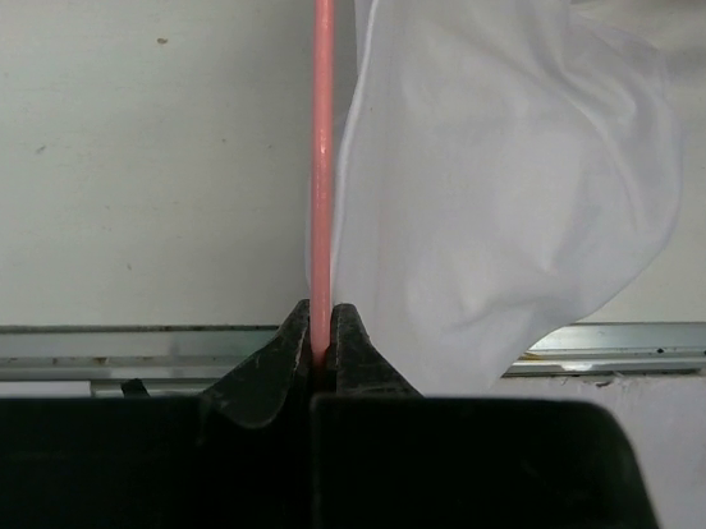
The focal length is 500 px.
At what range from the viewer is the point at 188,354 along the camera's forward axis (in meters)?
0.40

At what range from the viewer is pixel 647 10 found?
0.34 metres

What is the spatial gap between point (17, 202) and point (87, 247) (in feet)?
0.20

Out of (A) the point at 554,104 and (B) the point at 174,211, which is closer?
(A) the point at 554,104

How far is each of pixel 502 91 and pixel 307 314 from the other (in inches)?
10.77

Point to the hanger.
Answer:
(322,136)

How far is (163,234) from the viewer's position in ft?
1.22

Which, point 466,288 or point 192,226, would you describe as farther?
point 192,226

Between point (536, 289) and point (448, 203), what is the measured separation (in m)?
0.09

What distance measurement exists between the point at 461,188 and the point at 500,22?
114 mm

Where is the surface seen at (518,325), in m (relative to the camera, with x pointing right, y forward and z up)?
(0.117, 0.355, -0.043)

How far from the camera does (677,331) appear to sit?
1.270ft

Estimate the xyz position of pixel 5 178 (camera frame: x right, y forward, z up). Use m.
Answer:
(-0.256, 0.363, 0.064)

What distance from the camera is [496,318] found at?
0.35 meters

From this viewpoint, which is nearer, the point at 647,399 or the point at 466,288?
the point at 466,288

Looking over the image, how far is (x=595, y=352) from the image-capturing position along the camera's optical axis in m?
0.39

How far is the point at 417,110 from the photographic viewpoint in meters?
0.34

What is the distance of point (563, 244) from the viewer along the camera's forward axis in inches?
13.61
